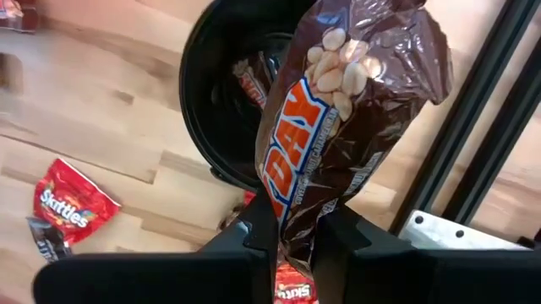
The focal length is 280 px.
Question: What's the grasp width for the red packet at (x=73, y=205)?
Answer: The red packet at (x=73, y=205) measures 8.0 centimetres across.

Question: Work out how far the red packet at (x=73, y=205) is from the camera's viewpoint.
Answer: The red packet at (x=73, y=205) has a depth from the camera of 29.2 centimetres.

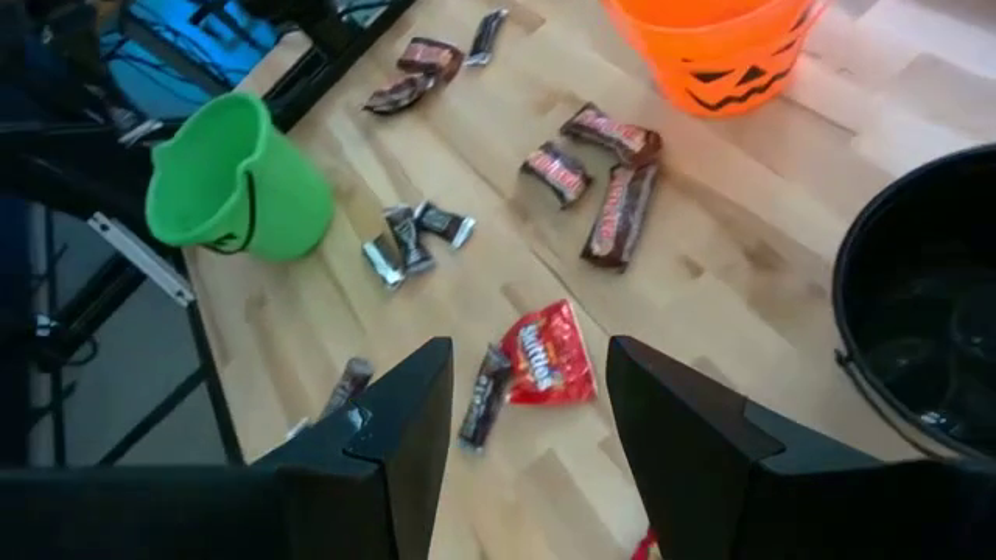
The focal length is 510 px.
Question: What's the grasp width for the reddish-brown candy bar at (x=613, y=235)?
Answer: The reddish-brown candy bar at (x=613, y=235) measures 3.3 centimetres across.

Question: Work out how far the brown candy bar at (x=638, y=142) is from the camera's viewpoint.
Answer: The brown candy bar at (x=638, y=142) has a depth from the camera of 41.5 centimetres.

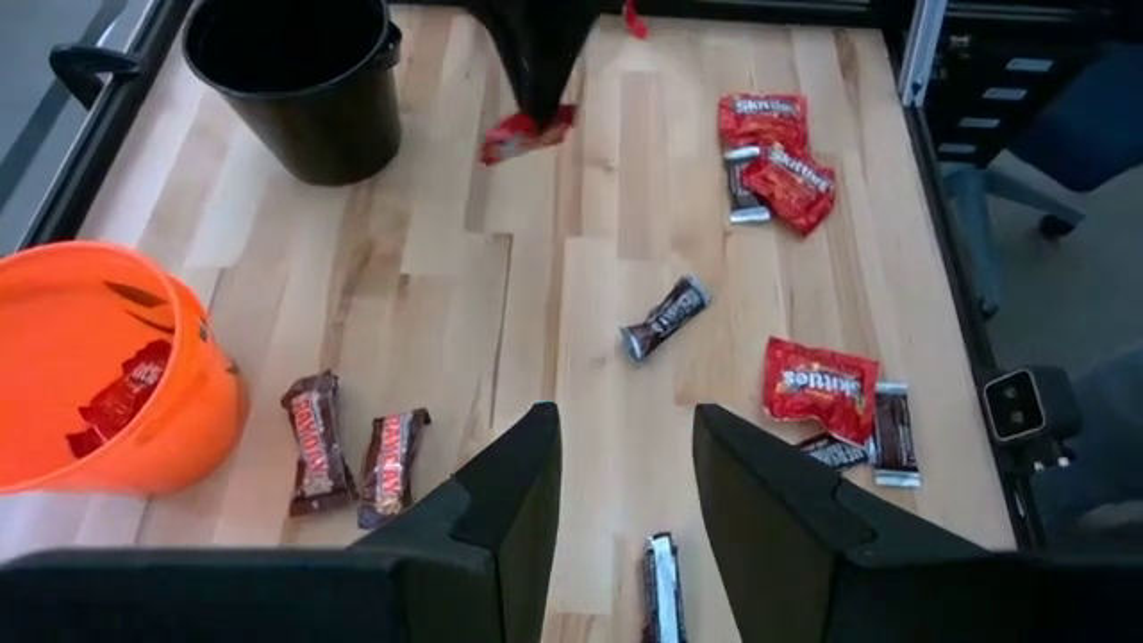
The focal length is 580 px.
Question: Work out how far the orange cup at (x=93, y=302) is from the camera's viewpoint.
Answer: The orange cup at (x=93, y=302) has a depth from the camera of 37.4 centimetres.

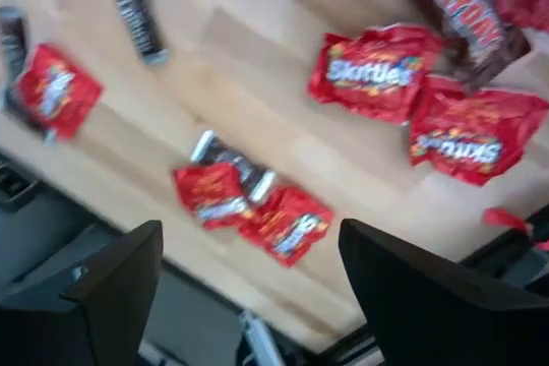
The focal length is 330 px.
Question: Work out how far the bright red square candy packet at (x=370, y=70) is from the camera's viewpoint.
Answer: The bright red square candy packet at (x=370, y=70) has a depth from the camera of 23.1 centimetres.

